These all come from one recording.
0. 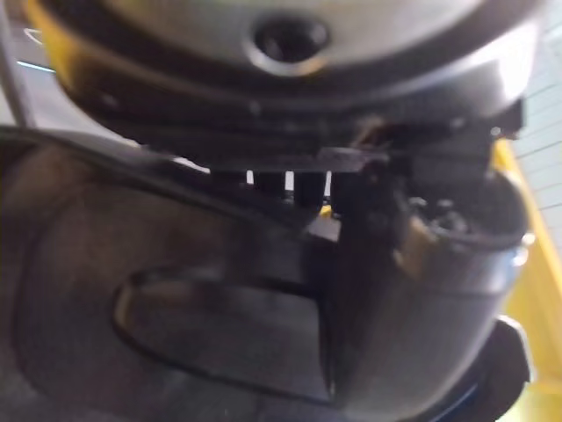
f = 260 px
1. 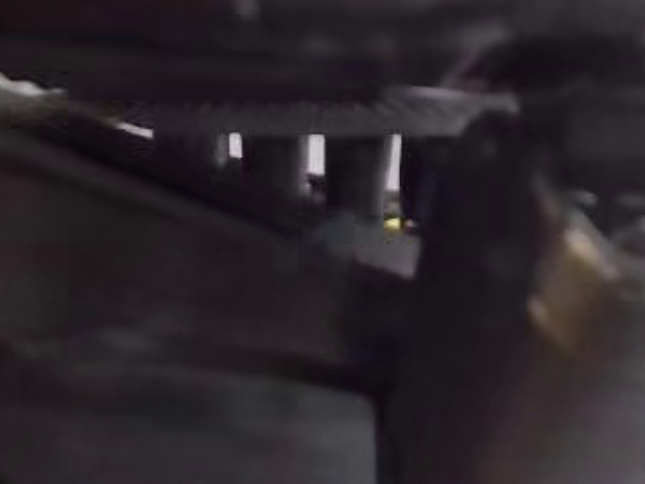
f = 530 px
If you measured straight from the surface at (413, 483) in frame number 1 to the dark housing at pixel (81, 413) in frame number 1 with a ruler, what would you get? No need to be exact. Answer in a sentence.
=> I'd say 0.05 meters.
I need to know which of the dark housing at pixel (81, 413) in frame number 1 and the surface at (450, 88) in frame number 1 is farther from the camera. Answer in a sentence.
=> That's the dark housing at pixel (81, 413) in frame number 1.
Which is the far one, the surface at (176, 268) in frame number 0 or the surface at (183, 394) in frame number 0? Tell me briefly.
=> The surface at (183, 394) in frame number 0.
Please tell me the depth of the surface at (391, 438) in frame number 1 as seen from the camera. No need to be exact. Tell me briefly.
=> Somewhere near 0.07 meters.
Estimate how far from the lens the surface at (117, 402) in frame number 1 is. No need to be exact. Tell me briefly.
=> Around 0.08 meters.
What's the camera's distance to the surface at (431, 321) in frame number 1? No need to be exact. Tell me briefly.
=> 0.06 meters from the camera.
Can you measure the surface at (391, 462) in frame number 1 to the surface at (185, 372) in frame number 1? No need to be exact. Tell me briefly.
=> Somewhere around 0.03 meters.
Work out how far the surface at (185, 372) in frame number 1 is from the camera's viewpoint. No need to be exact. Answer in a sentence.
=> I'd estimate 0.08 meters.
